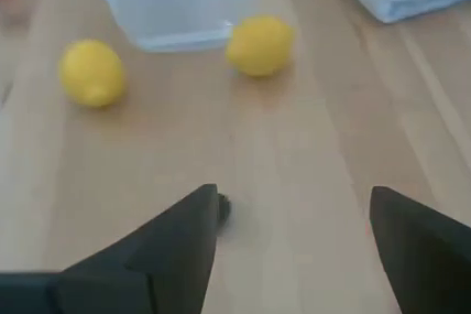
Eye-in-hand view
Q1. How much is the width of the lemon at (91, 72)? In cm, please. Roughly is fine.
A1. 4

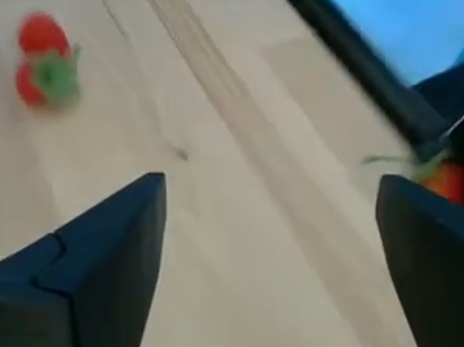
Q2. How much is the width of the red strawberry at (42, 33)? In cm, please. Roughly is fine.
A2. 2

